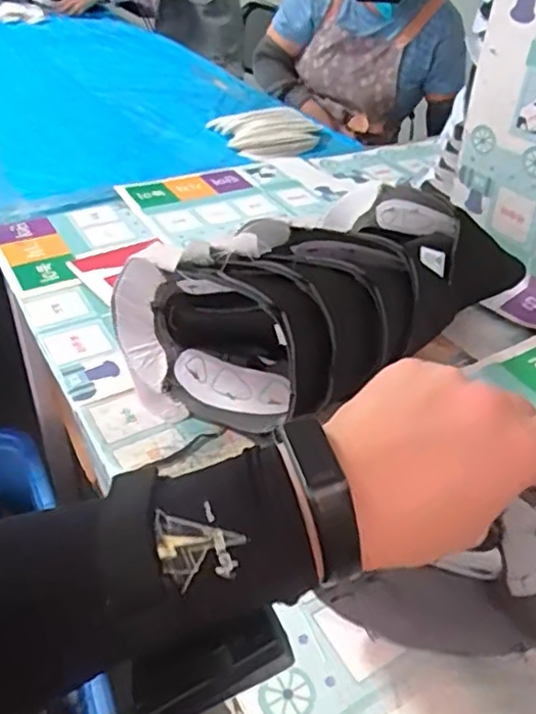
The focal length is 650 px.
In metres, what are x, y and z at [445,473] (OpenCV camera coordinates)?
(0.074, 0.048, 0.269)

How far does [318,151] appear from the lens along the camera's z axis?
1.339 meters

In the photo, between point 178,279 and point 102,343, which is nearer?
point 178,279

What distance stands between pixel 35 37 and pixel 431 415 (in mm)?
2336

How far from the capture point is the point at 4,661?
0.946ft

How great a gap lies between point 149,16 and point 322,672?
249.4 centimetres

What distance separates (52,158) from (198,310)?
29.09 inches

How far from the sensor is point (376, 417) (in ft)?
0.938

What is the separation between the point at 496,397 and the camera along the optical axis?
0.917 feet

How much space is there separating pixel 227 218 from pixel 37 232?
30.4 cm

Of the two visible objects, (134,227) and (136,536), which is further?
(134,227)

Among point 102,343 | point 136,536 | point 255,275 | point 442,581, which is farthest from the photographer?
point 102,343

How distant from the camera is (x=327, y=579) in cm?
27.6

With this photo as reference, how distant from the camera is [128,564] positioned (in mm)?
268

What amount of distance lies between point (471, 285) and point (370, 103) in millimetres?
1017

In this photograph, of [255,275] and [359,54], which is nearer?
[255,275]

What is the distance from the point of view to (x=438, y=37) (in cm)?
157.0

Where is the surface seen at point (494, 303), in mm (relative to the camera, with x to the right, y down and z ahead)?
(311, -73, 868)

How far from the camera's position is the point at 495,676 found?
19.00 inches

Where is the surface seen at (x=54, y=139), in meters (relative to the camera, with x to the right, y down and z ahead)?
(-0.449, -0.461, 1.355)

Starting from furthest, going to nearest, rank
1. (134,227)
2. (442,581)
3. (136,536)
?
(134,227), (442,581), (136,536)

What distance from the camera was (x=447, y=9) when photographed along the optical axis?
1.537 metres

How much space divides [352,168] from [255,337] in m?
0.704
